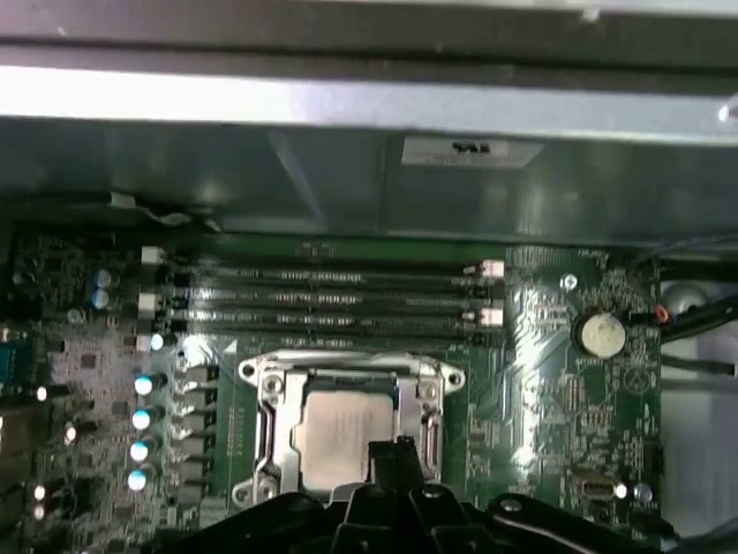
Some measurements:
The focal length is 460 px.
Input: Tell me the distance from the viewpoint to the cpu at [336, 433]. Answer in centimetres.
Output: about 20.0 cm
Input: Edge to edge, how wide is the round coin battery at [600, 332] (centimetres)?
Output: about 2.3 cm
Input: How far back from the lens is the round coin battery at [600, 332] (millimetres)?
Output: about 205 mm
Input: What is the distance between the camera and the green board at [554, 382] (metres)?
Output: about 0.209 m
